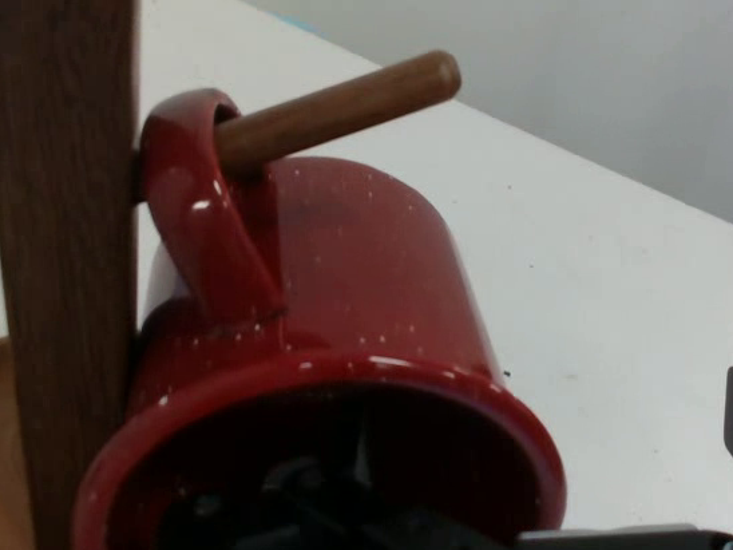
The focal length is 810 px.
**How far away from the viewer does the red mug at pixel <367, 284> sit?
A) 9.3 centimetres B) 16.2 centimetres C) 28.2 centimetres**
B

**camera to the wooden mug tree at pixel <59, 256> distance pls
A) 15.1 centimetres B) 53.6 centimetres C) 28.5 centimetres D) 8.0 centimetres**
A

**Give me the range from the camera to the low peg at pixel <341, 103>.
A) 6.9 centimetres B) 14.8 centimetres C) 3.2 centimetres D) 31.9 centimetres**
B

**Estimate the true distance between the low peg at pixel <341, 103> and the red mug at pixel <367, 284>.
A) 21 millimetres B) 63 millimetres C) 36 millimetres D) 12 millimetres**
C

